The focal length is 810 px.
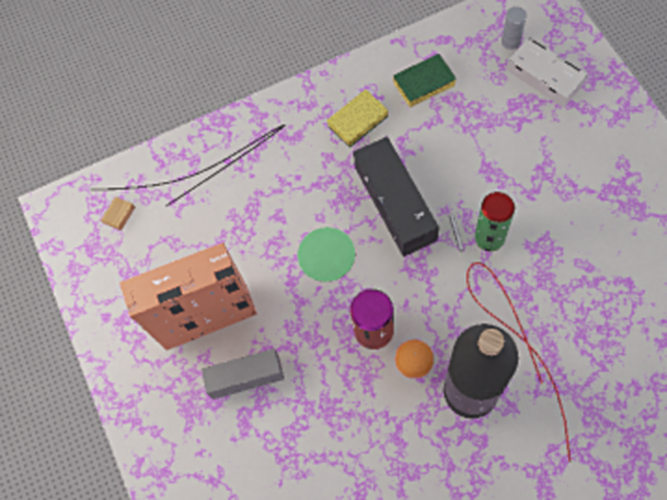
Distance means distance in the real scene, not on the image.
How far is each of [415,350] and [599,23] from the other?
1.504 metres

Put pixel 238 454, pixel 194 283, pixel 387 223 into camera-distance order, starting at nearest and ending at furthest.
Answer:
pixel 194 283 → pixel 238 454 → pixel 387 223

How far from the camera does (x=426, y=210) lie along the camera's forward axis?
4.351 ft

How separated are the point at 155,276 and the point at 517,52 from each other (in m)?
0.769

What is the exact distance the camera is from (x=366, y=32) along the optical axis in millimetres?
2371

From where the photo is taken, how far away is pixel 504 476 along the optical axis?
1226 millimetres

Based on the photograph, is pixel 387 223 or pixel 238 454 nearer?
pixel 238 454

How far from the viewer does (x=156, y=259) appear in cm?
140.1

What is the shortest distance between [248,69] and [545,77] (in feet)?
3.718

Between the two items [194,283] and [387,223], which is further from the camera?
[387,223]

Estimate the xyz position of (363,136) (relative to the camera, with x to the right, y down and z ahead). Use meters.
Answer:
(0.054, -0.205, 1.454)

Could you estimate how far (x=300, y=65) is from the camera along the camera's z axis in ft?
7.693

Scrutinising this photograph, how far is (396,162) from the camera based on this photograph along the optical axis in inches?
53.64

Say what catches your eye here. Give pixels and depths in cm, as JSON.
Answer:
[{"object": "bottle", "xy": [480, 370], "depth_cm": 102.6}, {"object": "box", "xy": [396, 196], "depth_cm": 134.0}, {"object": "block", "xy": [242, 374], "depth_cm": 126.3}]

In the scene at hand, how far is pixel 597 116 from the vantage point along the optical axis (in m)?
1.438

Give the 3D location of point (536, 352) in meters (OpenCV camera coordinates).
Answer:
(0.327, 0.165, 1.287)

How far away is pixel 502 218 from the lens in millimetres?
1236

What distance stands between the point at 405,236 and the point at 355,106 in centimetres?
28.7
